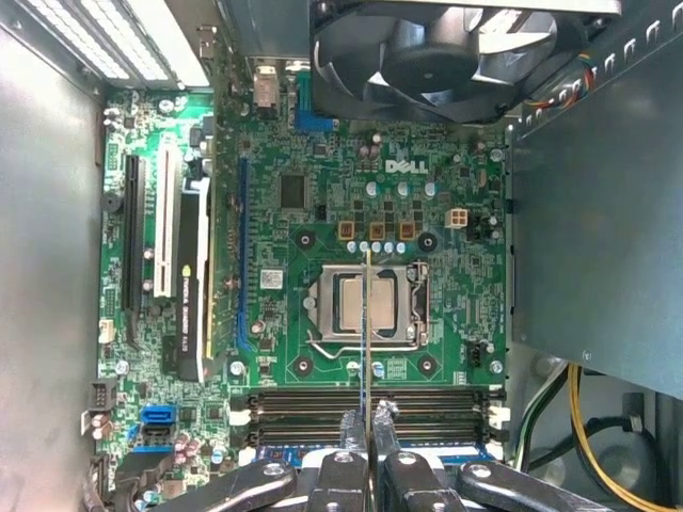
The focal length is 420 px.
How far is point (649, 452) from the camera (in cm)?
27.6
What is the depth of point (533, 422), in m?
0.255
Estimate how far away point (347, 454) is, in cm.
12.1
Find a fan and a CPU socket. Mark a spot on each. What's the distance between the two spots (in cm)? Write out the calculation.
Fan: at (401, 61), depth ≈ 15.6 cm
CPU socket: at (399, 290), depth ≈ 25.3 cm
Gap in the image plane ≈ 9.3 cm
Depth gap = 25.3 − 15.6 = 9.7 cm
Total distance = √(gap in the image plane² + depth gap²) = √(9.3² + 9.7²) = 13.4 cm
